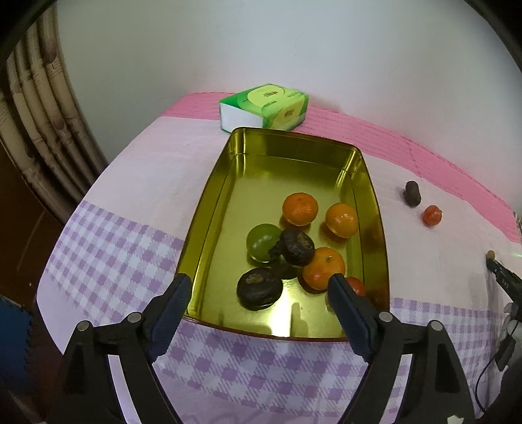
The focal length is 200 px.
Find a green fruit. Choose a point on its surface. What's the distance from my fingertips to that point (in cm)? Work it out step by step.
Where the fingertips would meet: pixel (259, 274), depth ≈ 13.1 cm
Green fruit: pixel (263, 236), depth ≈ 18.2 cm
Forward = object depth − fingertip depth = 18.2 − 13.1 = 5.1 cm
Right of the fingertips ≈ 0.4 cm
Down from the fingertips ≈ -2.1 cm
Distance = √(forward² + right² + down²) = √(5.1² + 0.4² + (-2.1)²) = 5.5 cm
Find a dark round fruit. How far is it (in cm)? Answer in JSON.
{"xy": [260, 287], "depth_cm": 15.8}
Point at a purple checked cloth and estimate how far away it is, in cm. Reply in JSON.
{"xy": [109, 262], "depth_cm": 19.0}
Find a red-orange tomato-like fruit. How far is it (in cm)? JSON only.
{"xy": [432, 215], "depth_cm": 22.2}
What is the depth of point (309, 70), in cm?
33.9
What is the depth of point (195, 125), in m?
0.34
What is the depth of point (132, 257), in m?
0.20
